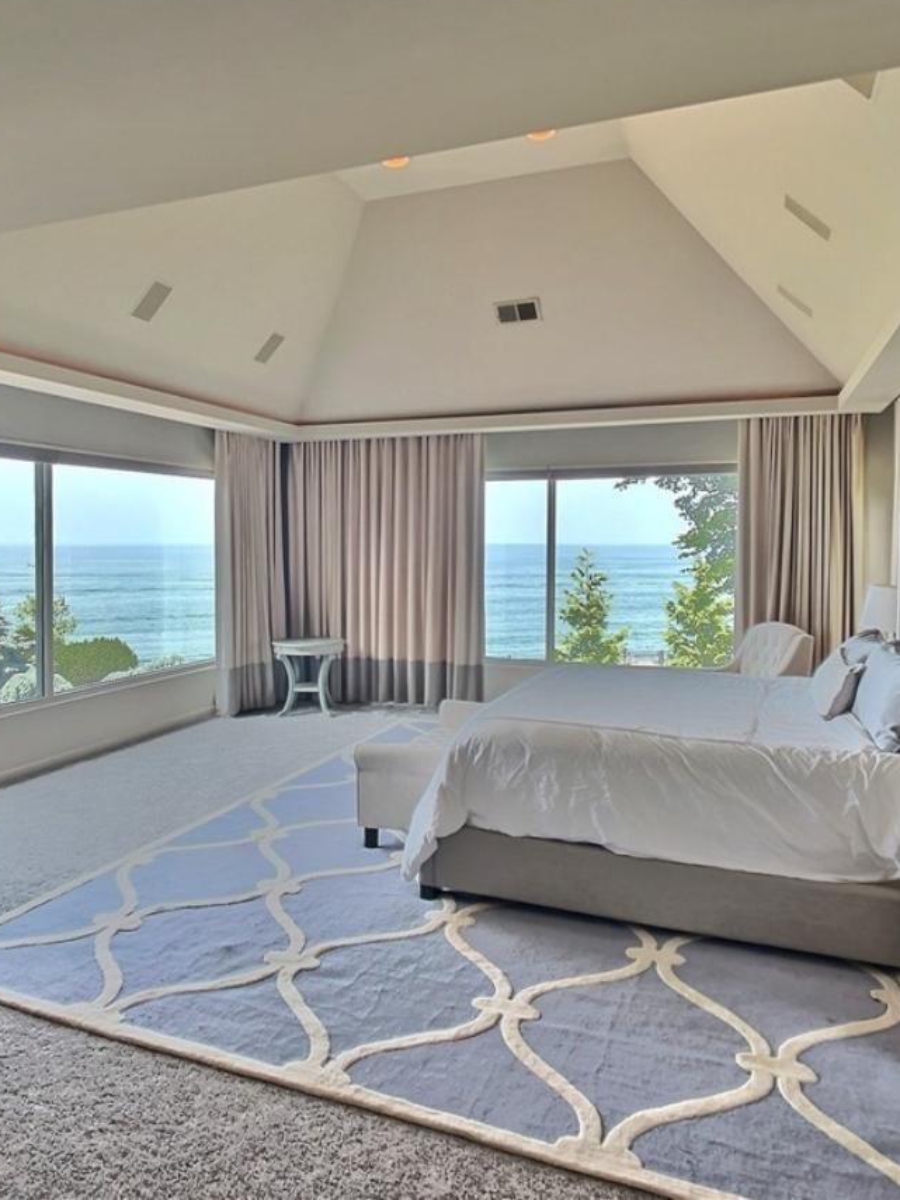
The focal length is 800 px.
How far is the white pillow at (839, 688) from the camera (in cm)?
351.8
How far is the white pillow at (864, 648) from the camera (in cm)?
370.9
